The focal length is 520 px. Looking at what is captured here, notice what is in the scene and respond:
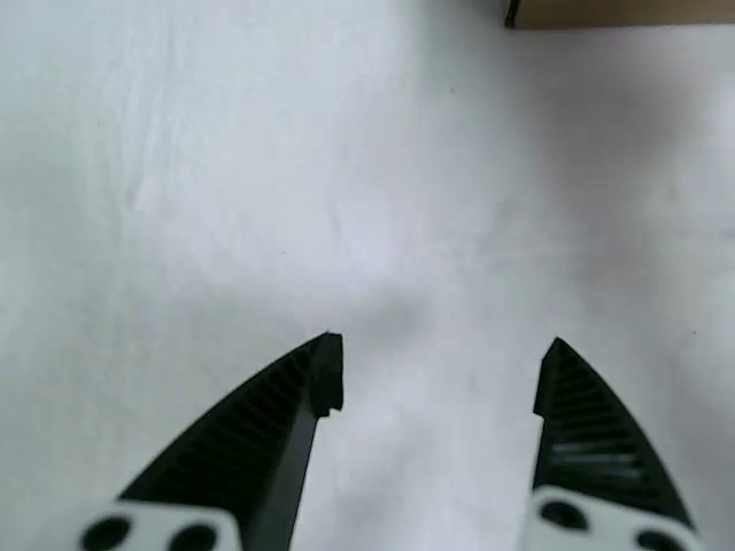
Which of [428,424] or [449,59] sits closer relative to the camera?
[428,424]

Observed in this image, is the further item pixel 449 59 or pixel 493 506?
pixel 449 59

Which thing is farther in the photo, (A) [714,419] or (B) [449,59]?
(B) [449,59]

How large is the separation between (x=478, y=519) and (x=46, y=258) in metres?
0.169

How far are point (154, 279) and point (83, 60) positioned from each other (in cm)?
9.3

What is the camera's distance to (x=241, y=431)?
0.097 meters

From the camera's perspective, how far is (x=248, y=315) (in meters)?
0.175

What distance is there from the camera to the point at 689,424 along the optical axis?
15.9 cm

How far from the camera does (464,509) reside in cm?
15.9

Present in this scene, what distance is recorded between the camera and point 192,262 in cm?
18.0

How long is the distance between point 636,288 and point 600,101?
0.066 meters

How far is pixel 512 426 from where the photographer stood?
0.533 feet

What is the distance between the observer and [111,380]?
0.173m

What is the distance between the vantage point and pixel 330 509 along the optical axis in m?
0.161

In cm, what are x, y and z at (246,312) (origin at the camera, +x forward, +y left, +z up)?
(17.5, 4.1, -1.3)

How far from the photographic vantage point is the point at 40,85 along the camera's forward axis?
0.648 feet

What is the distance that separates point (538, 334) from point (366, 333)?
0.055m

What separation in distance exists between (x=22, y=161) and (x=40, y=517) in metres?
0.125

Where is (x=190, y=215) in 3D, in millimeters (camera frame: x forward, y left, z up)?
(183, 63, 21)

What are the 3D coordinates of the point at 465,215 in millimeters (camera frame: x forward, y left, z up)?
(176, -33, 20)

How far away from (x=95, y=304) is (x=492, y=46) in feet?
0.547
